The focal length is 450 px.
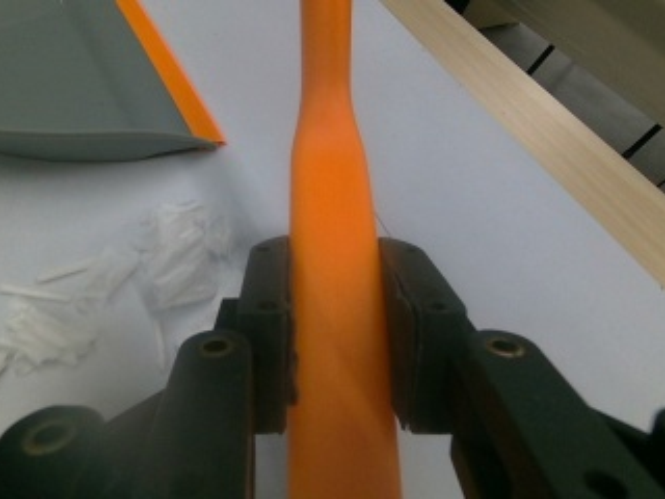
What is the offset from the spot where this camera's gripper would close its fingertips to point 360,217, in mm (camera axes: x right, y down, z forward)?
(6, -13, -19)

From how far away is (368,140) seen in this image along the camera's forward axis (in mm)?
246

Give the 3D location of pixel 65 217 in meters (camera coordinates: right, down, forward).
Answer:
(-0.110, -0.013, 0.176)

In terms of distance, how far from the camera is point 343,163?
0.311 ft

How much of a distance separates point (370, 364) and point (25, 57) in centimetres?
24.4

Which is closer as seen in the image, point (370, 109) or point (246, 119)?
point (246, 119)

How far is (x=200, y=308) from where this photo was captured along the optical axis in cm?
16.8

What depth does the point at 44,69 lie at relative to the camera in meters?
0.216

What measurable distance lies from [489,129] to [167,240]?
7.78 inches

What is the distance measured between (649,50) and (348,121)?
4.359 ft

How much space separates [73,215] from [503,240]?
7.71 inches

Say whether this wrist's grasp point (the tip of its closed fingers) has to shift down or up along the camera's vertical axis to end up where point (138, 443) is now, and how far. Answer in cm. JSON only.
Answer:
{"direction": "down", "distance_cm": 2.0}

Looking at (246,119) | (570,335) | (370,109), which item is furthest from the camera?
(370,109)

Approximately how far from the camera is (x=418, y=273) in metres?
0.090

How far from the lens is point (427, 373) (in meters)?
0.077

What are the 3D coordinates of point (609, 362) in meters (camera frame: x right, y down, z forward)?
(0.116, 0.048, 0.200)

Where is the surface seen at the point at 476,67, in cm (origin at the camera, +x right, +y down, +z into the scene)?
(10.8, -13.7, 35.0)

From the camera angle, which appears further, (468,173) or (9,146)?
(468,173)

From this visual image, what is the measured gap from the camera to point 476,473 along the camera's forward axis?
6.8 centimetres

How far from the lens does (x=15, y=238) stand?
0.544 ft

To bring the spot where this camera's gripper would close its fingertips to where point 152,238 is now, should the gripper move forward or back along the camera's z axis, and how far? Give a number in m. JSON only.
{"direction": "forward", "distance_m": 0.068}

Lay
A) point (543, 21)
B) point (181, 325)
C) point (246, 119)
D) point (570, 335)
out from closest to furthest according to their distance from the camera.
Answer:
point (181, 325), point (570, 335), point (246, 119), point (543, 21)

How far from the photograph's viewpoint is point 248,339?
7.5 cm

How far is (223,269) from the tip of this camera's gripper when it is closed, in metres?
0.080

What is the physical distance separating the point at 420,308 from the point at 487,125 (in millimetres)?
230

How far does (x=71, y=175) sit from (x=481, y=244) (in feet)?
0.622
